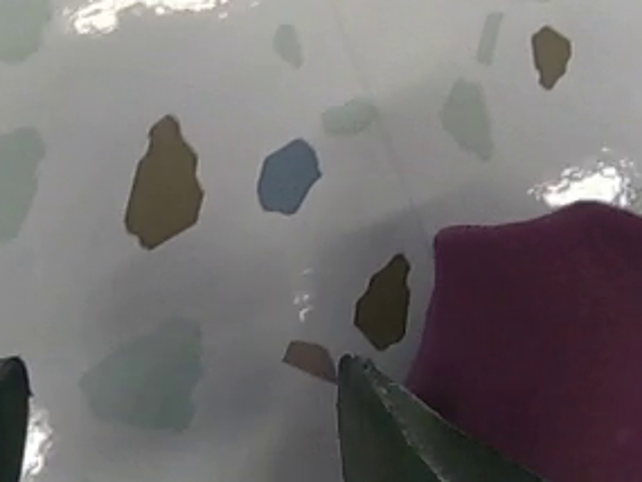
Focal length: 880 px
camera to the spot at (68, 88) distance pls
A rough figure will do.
17 centimetres.

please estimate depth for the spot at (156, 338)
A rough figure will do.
18 centimetres.

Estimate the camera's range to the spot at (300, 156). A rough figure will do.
18 centimetres.

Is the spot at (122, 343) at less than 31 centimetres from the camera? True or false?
True.

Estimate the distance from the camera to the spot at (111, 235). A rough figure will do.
18 centimetres.

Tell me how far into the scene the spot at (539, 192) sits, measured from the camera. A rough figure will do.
19 centimetres.

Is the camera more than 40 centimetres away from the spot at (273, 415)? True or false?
False.

